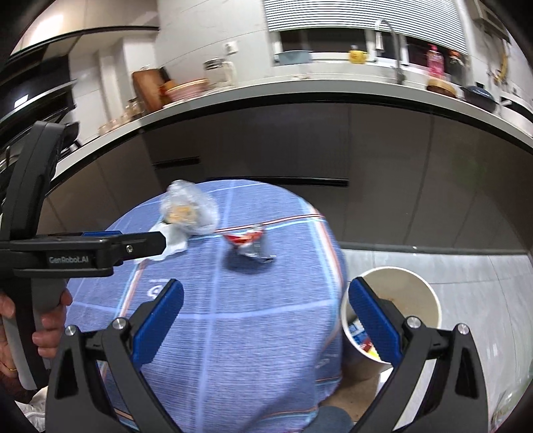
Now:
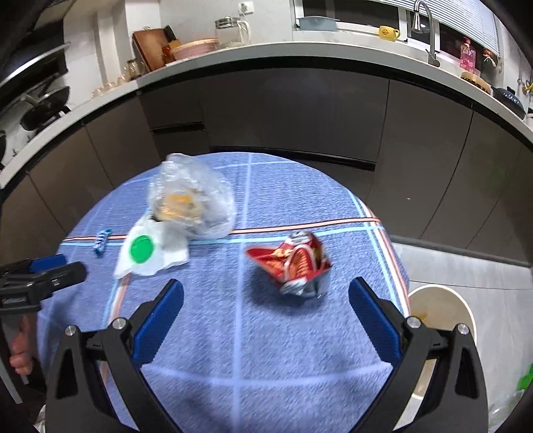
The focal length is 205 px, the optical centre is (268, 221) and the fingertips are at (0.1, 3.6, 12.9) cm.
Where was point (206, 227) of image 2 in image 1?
[199, 226]
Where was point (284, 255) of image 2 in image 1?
[246, 238]
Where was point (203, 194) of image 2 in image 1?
[195, 204]
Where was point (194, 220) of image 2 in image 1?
[191, 221]
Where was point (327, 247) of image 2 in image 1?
[277, 234]
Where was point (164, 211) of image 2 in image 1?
[172, 215]
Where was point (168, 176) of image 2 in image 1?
[173, 193]
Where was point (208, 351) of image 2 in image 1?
[195, 299]
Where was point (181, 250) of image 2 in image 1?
[182, 242]
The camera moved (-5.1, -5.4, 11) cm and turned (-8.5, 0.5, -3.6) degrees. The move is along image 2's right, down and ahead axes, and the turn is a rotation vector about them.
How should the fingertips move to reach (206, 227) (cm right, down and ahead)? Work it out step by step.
In image 1: (199, 226)
Lens distortion: small
With the camera's turn undone = (199, 226) rotated by (8.5, -0.5, 3.6) degrees = (197, 191)
Parallax in y = 191 − 227 = -36 px
Pixels from centre = 191 − 221 = -30 px
Depth = (focal length × move down − pixels from centre × move ahead) ÷ parallax = (205 × (-5.4) − (-30) × 11) ÷ (-36) = (-1107 − (-330)) ÷ (-36) = -777 ÷ (-36) = 21.6 cm
Right of the camera ≈ -6.7 cm
Down from the camera ≈ 0.7 cm
Offset = (right, down, depth) − fingertips = (-6.7, 0.7, 21.6) − (0.1, 3.6, 12.9) = (-6.8, -2.9, 8.7) cm
Between the fingers? no
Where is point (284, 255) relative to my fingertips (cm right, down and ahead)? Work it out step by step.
In image 1: (246, 238)
Lens distortion: small
With the camera's turn undone = (246, 238) rotated by (8.5, -0.5, 3.6) degrees = (244, 206)
Parallax in y = 206 − 255 = -49 px
Pixels from centre = 206 − 221 = -15 px
Depth = (focal length × move down − pixels from centre × move ahead) ÷ parallax = (205 × (-5.4) − (-15) × 11) ÷ (-49) = (-1107 − (-165)) ÷ (-49) = -942 ÷ (-49) = 19.2 cm
Right of the camera = (x − centre x) × depth ÷ focal length = (284 − 268) × 19.2 ÷ 205 = 1.5 cm
Down from the camera = (y − centre y) × depth ÷ focal length = (255 − 221) × 19.2 ÷ 205 = 3.2 cm
Offset = (right, down, depth) − fingertips = (1.5, 3.2, 19.2) − (0.1, 3.6, 12.9) = (1.4, -0.4, 6.3) cm
Between the fingers? no
